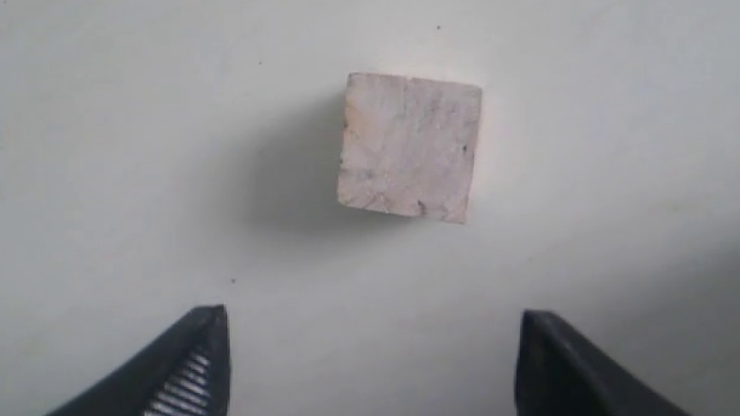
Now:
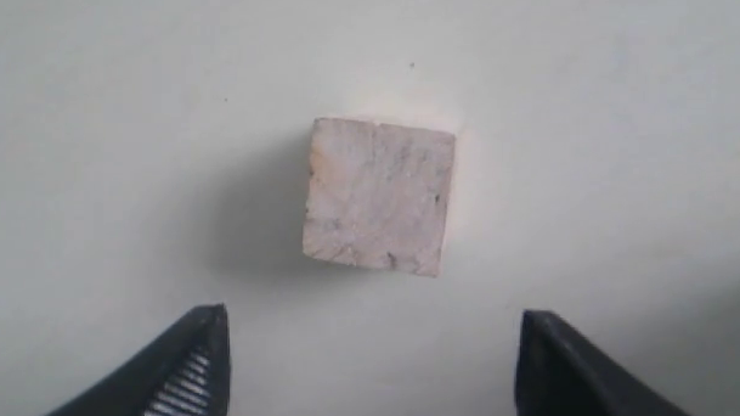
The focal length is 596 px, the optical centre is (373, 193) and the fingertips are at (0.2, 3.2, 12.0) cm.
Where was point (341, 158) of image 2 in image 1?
[373, 112]
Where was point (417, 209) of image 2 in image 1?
[446, 159]
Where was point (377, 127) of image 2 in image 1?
[408, 81]
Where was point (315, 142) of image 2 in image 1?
[349, 96]
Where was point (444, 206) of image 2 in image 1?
[471, 156]
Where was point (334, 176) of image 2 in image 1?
[367, 129]
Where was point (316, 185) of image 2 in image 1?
[350, 137]
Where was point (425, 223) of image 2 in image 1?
[454, 172]
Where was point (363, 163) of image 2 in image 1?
[395, 116]
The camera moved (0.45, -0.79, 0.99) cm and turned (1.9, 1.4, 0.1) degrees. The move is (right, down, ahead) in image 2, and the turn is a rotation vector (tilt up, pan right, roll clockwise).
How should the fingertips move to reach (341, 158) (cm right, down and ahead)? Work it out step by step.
Same point in image 1: (373, 112)
Lens distortion: small
With the camera's turn undone = (373, 112) rotated by (-1.9, -1.4, -0.1) degrees = (358, 132)
Parallax in y = 132 - 158 = -26 px
Pixels from centre = 132 - 193 = -61 px
Depth = (focal length × move down - pixels from centre × move ahead) / parallax = (596 × (-0.79) - (-61) × 0.99) / (-26) = (-470.84 - (-60.39)) / (-26) = -410.45 / (-26) = 15.8 cm
Right of the camera = (x - centre x) × depth / focal length = (341 - 373) × 15.8 / 596 = -0.8 cm
Down from the camera = (y - centre y) × depth / focal length = (158 - 193) × 15.8 / 596 = -0.9 cm
Offset = (right, down, depth) - fingertips = (-0.8, -0.9, 15.8) - (0.2, 3.2, 12.0) = (-1.0, -4.1, 3.8) cm
Between the fingers? no
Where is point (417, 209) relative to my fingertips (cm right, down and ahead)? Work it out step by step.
Same point in image 1: (446, 159)
Lens distortion: small
With the camera's turn undone = (446, 159) rotated by (-1.9, -1.4, -0.1) degrees = (431, 179)
Parallax in y = 179 - 209 = -30 px
Pixels from centre = 179 - 193 = -14 px
Depth = (focal length × move down - pixels from centre × move ahead) / parallax = (596 × (-0.79) - (-14) × 0.99) / (-30) = (-470.84 - (-13.86)) / (-30) = -456.98 / (-30) = 15.2 cm
Right of the camera = (x - centre x) × depth / focal length = (417 - 373) × 15.2 / 596 = 1.1 cm
Down from the camera = (y - centre y) × depth / focal length = (209 - 193) × 15.2 / 596 = 0.4 cm
Offset = (right, down, depth) - fingertips = (1.1, 0.4, 15.2) - (0.2, 3.2, 12.0) = (0.9, -2.8, 3.2) cm
Between the fingers? no
